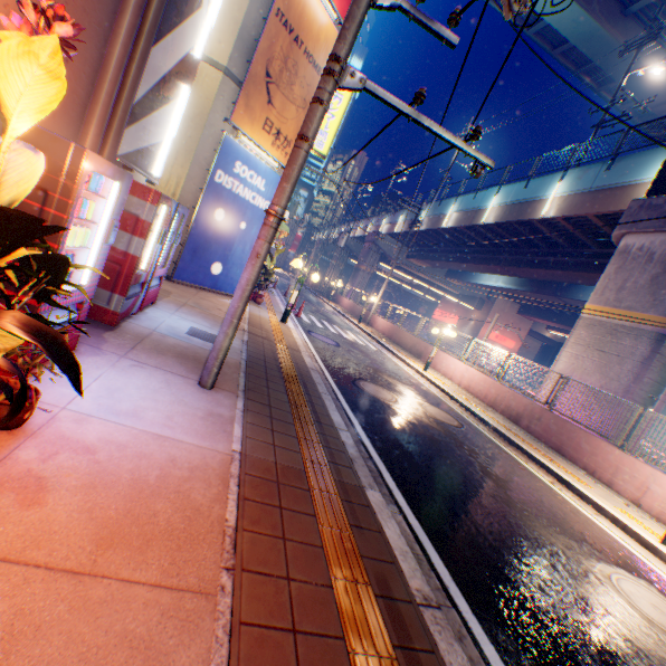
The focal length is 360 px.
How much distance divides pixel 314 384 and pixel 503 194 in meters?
21.4

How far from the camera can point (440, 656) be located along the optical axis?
7.64 feet

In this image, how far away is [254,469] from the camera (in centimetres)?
338

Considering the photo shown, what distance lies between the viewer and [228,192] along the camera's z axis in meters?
10.6

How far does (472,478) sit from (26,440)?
20.8 feet

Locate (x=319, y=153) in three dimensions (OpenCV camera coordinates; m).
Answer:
(-0.53, -6.66, 13.38)

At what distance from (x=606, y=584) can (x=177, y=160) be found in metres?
12.1

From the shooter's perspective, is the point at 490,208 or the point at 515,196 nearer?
the point at 515,196

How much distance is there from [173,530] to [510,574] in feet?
12.2

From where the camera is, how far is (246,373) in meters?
5.82

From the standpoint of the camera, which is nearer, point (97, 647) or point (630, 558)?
point (97, 647)

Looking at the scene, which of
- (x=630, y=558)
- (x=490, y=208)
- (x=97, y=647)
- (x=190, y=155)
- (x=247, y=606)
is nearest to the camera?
(x=97, y=647)

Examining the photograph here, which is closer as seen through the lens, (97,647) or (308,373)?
(97,647)

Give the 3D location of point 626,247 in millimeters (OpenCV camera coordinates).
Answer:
(10573, -3070, 13226)

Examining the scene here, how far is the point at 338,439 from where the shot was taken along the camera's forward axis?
491cm

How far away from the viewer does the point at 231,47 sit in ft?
30.2

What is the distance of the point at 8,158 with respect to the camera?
77.1 inches

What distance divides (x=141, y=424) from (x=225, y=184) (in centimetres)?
890

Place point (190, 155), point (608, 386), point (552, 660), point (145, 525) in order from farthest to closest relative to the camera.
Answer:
point (608, 386) → point (190, 155) → point (552, 660) → point (145, 525)

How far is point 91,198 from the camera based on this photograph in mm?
3543

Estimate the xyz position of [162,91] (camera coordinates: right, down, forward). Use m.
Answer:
(-2.61, -3.69, 5.45)

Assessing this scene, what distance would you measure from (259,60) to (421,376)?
1230 cm

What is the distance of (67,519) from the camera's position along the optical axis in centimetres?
208
